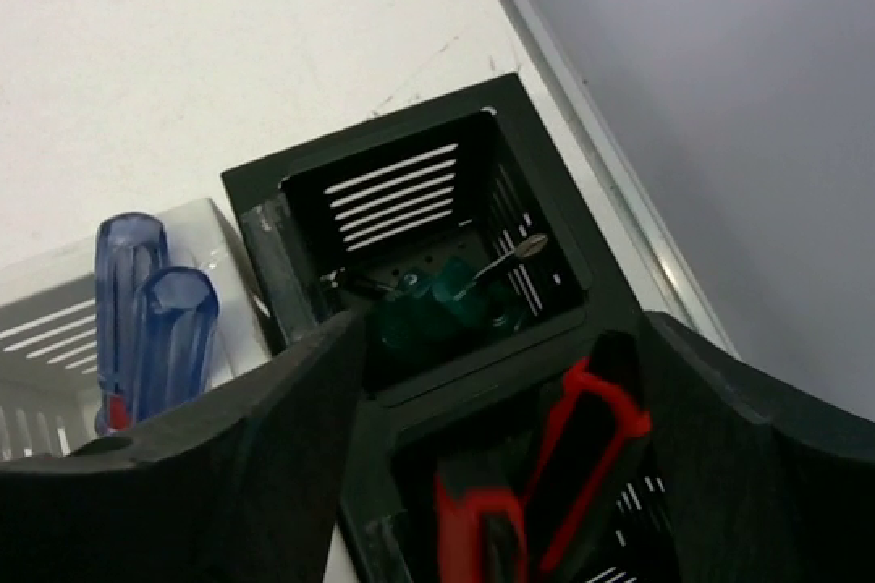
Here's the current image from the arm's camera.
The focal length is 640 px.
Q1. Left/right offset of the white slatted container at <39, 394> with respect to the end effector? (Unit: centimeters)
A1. Left 17.1 centimeters

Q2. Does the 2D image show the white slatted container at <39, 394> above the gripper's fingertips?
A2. No

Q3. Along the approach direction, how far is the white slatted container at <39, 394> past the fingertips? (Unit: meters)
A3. 0.029 meters

